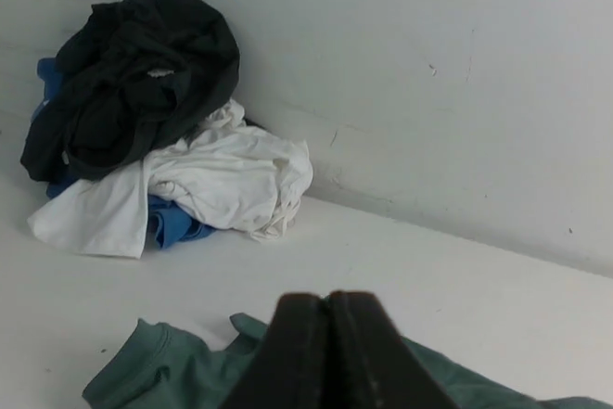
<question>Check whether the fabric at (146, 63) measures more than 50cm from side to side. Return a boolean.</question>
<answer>False</answer>
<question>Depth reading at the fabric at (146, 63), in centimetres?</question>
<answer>91.0</answer>
